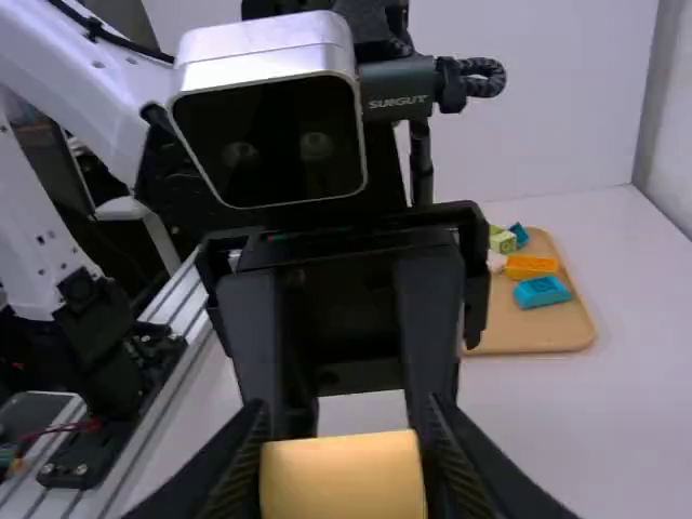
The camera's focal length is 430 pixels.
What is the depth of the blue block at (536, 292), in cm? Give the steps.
Actual size ~ 6.2 cm
Edges: (514, 297), (565, 286)
Size in the image = sqrt((565 - 514)**2 + (297 - 286)**2) = 52 px
Distance from the camera = focal length * actual size / size in the image = 430 * 6.2 / 52 = 51.3 cm
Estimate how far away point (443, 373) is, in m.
0.11
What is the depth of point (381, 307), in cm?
14.7
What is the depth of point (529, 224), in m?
0.71
